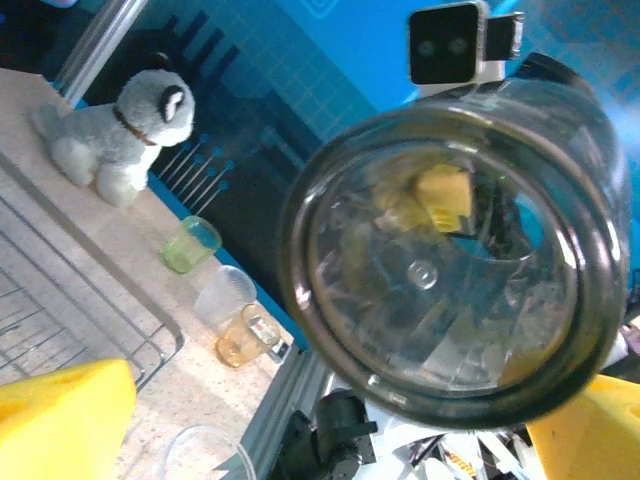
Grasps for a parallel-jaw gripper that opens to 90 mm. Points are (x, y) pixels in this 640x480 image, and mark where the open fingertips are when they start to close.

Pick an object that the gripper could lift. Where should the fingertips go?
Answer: [[173, 224], [214, 259]]

